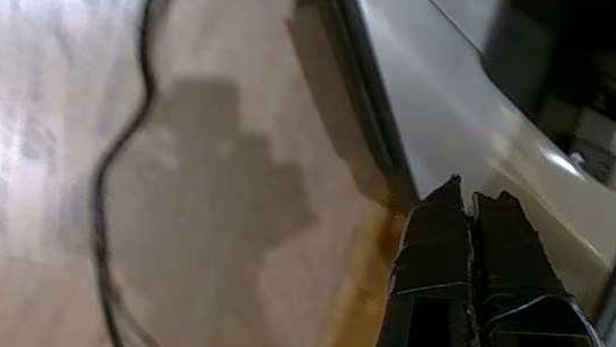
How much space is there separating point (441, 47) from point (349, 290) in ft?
1.060

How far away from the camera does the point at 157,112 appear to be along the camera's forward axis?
0.650 m

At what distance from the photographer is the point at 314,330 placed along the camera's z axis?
2.364 ft

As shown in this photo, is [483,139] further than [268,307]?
No

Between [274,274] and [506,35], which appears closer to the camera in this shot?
[506,35]

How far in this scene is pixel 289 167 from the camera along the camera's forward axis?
27.06 inches

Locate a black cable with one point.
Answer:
(98, 206)

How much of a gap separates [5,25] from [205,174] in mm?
188

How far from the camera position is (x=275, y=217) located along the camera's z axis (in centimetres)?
69.1

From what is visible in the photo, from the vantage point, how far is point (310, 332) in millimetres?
720

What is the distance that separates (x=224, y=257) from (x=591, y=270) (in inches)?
12.80

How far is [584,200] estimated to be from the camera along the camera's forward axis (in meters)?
0.507

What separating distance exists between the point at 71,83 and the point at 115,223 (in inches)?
4.63

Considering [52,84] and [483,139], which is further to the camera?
[52,84]

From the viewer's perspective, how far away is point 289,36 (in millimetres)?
672

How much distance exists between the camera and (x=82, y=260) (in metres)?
0.651

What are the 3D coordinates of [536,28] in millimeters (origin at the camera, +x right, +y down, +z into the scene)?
(149, -94, 487)

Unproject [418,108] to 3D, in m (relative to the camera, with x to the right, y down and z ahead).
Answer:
(0.069, -0.040, 0.465)
